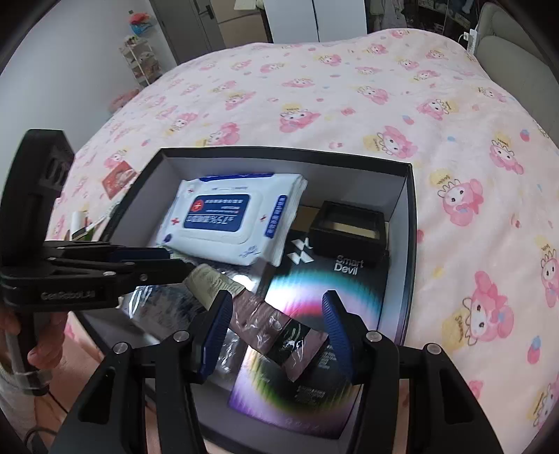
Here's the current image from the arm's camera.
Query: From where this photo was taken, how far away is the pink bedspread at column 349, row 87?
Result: 39.6 centimetres
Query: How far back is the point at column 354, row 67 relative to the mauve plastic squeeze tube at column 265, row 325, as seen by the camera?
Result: 32.5 centimetres
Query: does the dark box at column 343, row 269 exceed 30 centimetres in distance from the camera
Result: No
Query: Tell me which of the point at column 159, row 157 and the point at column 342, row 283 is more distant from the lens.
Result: The point at column 159, row 157
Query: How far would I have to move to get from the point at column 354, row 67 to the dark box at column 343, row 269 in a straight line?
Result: 65.1 centimetres
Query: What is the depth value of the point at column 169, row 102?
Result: 57.4 centimetres
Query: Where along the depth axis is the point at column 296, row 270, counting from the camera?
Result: 19.2 centimetres
